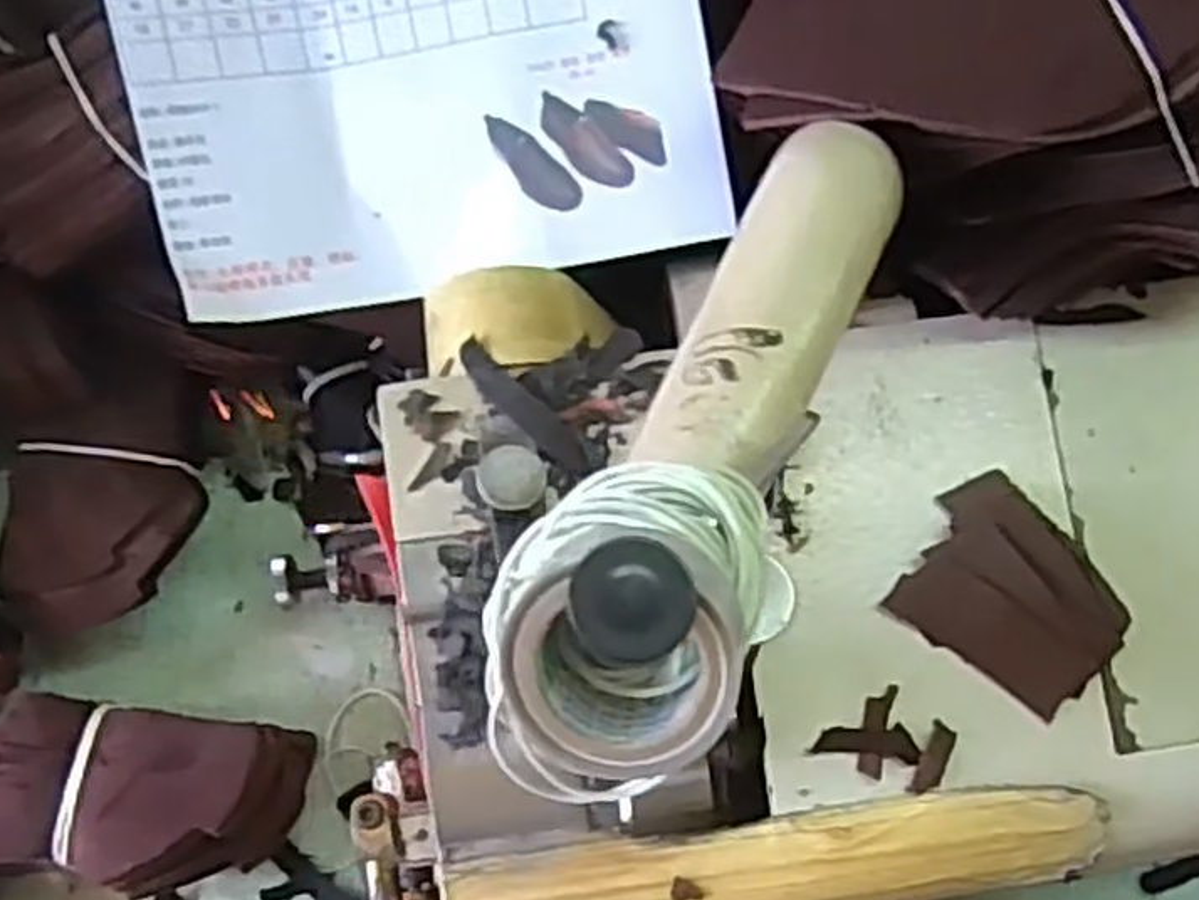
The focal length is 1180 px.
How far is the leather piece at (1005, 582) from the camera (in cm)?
43.3
